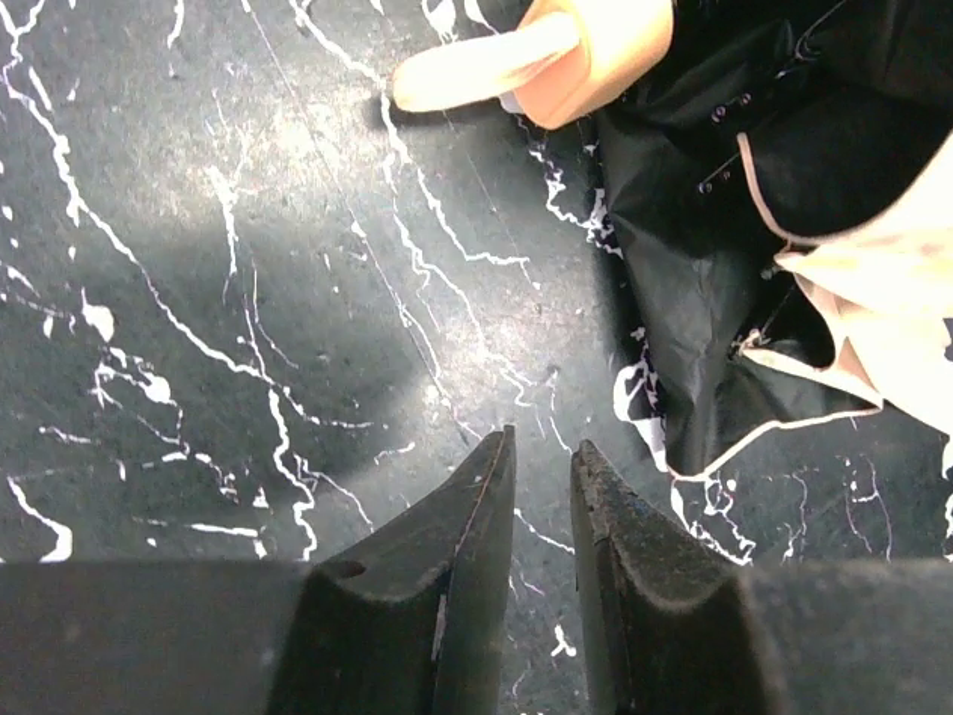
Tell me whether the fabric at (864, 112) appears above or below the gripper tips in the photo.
Above.
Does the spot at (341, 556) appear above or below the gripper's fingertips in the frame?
Below.
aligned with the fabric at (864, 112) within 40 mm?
No.
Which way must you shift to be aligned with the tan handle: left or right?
Left.
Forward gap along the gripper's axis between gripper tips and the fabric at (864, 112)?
63 mm.
